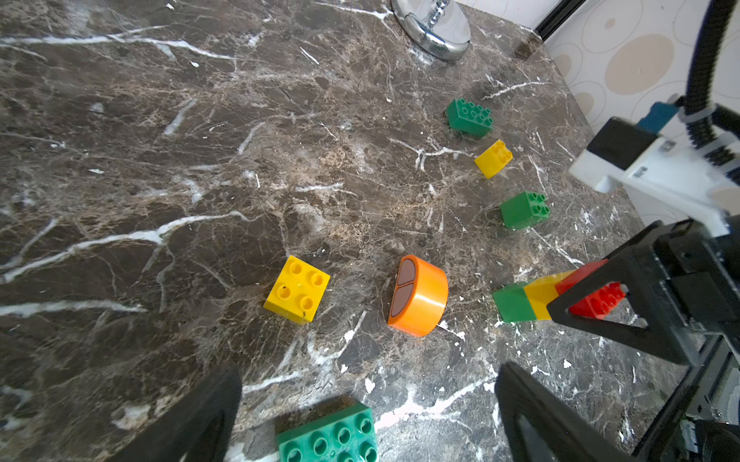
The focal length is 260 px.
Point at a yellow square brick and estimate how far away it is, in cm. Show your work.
Pixel: (298, 290)
Endpoints: (277, 281), (320, 302)
Apparent size = sqrt((320 - 277)^2 + (302 - 281)^2) = 48 px
True size: about 3.1 cm
Distance = focal length * true size / apparent size = 260 * 3.1 / 48 = 16.8 cm
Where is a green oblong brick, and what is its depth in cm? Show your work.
Pixel: (328, 436)
Endpoints: (281, 431), (375, 431)
Apparent size = 375 - 281 = 94 px
True size: about 6.2 cm
Distance = focal length * true size / apparent size = 260 * 6.2 / 94 = 17.1 cm
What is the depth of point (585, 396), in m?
0.302
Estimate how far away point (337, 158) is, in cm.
26.4
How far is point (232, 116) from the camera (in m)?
0.231
